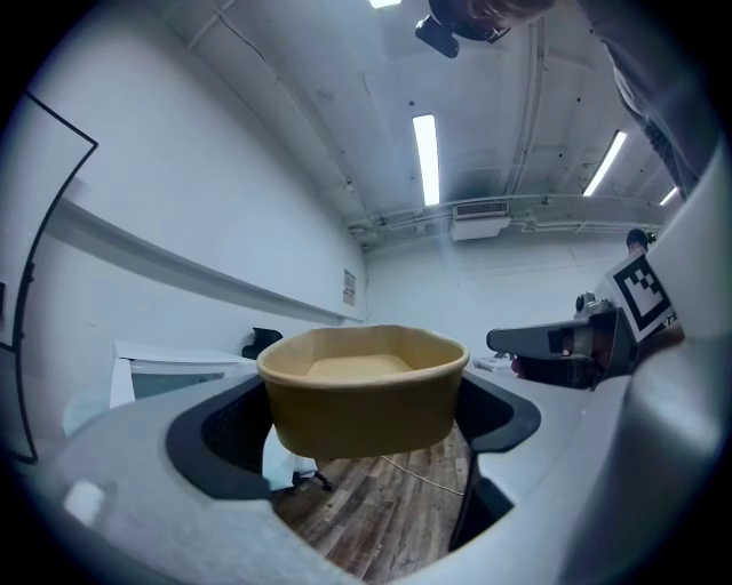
**Question:** Which would the camera see as farther away: point <367, 321> or the small wall notice at <347, 286>?
**Answer:** point <367, 321>

**Question:** If I'm looking through this camera, how far away is point <502, 182> (m)? Digits only.
**Answer:** 2.03

**Question:** what is distance of point <482, 237> to the camera
Report lengths in m. Digits only.
**Answer:** 2.78

**Question:** Where along the depth axis is point <526, 295>, counting from the camera (m)? Digits only.
**Answer:** 2.47

